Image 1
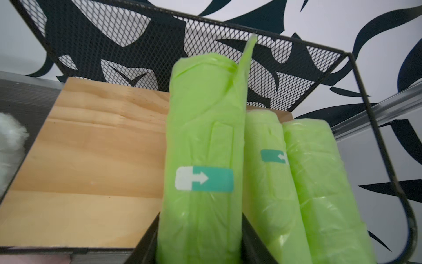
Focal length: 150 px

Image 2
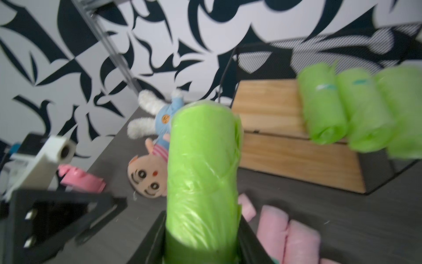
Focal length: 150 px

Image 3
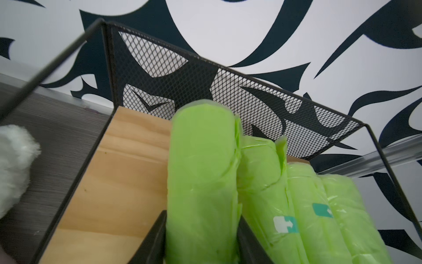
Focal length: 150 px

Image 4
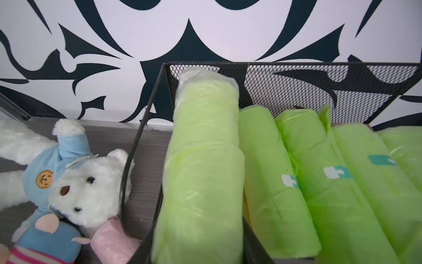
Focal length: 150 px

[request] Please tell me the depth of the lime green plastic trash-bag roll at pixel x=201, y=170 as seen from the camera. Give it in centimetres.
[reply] About 7.6 centimeters
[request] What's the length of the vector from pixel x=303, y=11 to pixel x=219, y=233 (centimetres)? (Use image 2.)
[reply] About 48.7 centimeters
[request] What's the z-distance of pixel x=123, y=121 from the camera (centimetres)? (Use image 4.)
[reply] About 47.0 centimeters
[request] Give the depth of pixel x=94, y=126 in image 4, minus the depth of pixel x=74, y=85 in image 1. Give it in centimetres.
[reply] 28.4 centimeters
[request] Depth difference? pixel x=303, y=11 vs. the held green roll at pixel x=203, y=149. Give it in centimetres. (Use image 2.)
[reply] About 27.6 centimeters
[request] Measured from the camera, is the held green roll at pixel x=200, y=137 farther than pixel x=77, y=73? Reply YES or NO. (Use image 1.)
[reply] NO
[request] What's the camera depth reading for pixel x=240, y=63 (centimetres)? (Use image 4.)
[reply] About 29.4 centimeters
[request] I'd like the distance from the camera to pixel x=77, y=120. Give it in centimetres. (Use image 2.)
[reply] About 60.0 centimeters
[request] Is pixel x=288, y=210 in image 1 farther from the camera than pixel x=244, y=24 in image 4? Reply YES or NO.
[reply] NO
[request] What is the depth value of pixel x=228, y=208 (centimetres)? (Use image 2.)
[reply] About 7.6 centimeters
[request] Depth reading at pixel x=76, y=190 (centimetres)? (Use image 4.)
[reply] About 23.7 centimeters
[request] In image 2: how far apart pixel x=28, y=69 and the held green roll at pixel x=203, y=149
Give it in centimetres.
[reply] About 70.1 centimeters
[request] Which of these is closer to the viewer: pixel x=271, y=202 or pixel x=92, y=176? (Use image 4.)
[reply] Pixel x=271, y=202
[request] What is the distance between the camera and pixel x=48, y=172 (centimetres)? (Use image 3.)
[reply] About 24.7 centimeters
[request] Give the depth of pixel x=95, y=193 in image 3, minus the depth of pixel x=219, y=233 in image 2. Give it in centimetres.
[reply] 4.9 centimeters
